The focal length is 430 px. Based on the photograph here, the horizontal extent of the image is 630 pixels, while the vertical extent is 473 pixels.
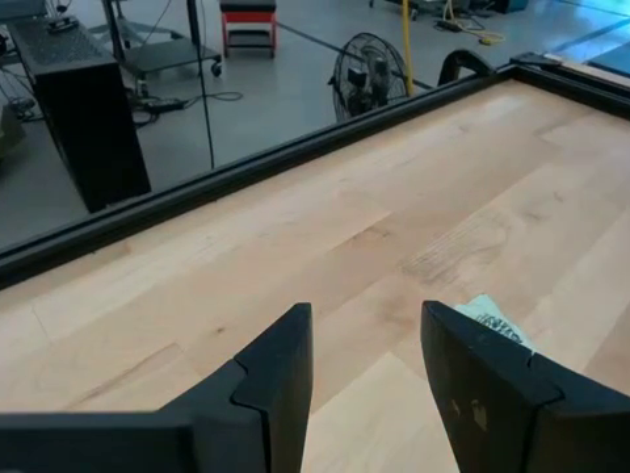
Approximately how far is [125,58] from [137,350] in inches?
112.44

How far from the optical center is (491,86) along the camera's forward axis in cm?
62.5

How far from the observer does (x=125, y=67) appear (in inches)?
103.18

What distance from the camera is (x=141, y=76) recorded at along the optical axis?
2.591m

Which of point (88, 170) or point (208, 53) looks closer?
point (88, 170)

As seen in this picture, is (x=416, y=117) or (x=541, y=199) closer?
(x=541, y=199)

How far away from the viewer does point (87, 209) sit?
1628mm

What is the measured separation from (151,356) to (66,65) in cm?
142.5

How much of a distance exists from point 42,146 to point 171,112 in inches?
25.60

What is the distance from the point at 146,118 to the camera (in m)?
2.289

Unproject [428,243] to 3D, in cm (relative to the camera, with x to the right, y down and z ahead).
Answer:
(9.5, 0.6, 35.5)

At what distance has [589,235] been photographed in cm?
37.3

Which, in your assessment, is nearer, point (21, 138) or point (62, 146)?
point (62, 146)

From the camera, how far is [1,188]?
176.6 cm

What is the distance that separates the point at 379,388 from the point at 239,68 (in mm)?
2929

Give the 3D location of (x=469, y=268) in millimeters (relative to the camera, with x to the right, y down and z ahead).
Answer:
(122, 26, 333)

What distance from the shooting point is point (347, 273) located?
1.060 ft

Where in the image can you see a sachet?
(492, 319)
